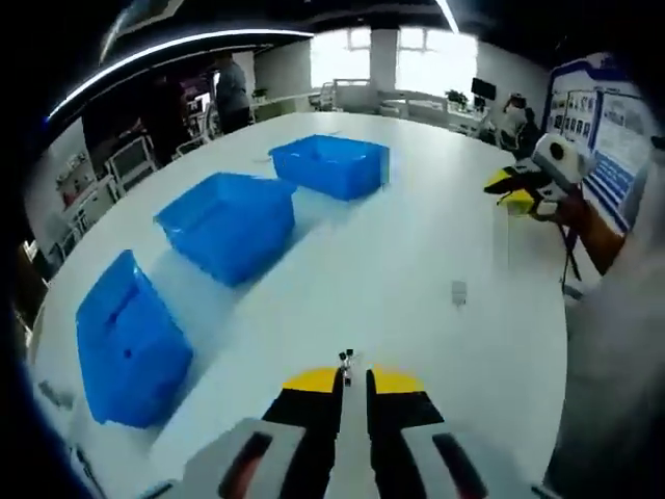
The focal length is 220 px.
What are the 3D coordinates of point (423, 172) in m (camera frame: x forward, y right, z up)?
(0.367, 0.143, 0.186)

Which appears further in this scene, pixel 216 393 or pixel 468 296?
pixel 468 296

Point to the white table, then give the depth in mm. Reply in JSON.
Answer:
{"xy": [415, 250], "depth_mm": 224}

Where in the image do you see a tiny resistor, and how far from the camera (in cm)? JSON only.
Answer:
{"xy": [347, 360], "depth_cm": 14.9}

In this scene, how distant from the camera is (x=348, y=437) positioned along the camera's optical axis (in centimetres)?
11.1

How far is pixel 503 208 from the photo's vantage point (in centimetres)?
29.8

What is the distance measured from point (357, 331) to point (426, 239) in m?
0.135

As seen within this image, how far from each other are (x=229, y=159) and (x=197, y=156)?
25.3cm

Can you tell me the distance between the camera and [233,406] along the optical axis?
11.9cm

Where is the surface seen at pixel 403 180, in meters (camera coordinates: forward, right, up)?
(0.338, 0.094, 0.151)

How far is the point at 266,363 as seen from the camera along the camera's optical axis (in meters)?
0.145

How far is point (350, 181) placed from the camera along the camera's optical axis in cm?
26.8

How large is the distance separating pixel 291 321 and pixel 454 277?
15.8cm

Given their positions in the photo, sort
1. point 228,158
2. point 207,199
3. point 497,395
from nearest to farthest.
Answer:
point 497,395 < point 207,199 < point 228,158

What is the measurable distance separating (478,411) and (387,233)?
0.654ft

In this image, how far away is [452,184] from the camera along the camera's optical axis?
0.339 metres

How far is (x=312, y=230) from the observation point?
0.245 metres

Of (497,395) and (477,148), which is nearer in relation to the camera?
(497,395)

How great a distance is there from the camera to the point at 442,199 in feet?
0.986
